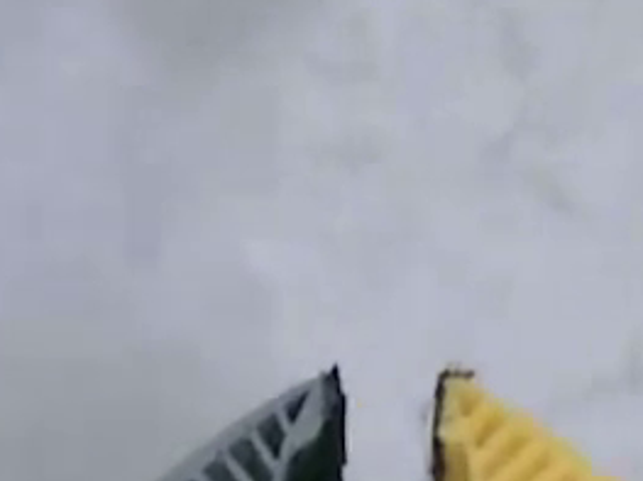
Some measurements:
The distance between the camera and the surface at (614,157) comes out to 0.21m.
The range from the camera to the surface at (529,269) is 0.21m.
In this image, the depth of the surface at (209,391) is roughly 0.24m.
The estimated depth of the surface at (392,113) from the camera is 0.22m.
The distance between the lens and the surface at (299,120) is 0.23m.
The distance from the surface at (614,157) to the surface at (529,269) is 0.03m.
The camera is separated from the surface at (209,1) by 0.23m.
